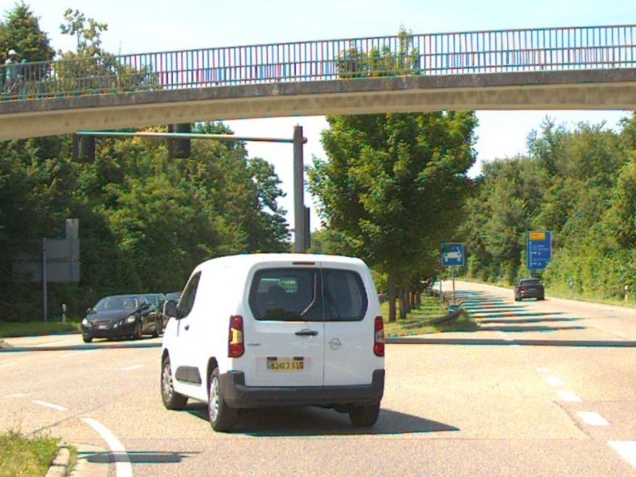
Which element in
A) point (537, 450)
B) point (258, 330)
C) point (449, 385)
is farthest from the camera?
point (449, 385)

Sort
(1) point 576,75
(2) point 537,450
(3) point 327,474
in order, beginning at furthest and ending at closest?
(1) point 576,75, (2) point 537,450, (3) point 327,474

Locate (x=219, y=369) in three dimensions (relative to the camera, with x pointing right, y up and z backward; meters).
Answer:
(-1.03, -1.31, -14.34)

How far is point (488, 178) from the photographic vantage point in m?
45.2

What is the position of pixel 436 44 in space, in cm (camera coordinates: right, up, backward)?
(288, 452, -3281)

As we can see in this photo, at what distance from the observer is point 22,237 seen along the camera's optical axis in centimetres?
6711

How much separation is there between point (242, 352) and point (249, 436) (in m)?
0.93

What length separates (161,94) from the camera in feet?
117

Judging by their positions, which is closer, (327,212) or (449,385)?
(449,385)

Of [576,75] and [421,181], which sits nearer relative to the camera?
[576,75]

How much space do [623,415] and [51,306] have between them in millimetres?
58872

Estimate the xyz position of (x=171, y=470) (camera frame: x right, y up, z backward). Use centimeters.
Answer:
(-119, -182, -1120)

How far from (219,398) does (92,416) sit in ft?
7.88

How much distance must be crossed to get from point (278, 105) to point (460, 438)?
74.3 feet

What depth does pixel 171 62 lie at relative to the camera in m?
35.6

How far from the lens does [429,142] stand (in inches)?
1735

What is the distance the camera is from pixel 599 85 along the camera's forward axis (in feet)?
104

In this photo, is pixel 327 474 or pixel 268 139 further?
pixel 268 139

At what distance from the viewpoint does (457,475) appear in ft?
35.0

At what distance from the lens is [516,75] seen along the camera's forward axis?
31.9m

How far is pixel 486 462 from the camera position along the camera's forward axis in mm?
11526

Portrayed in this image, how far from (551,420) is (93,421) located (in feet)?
17.0

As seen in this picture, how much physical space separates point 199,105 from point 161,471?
2556cm
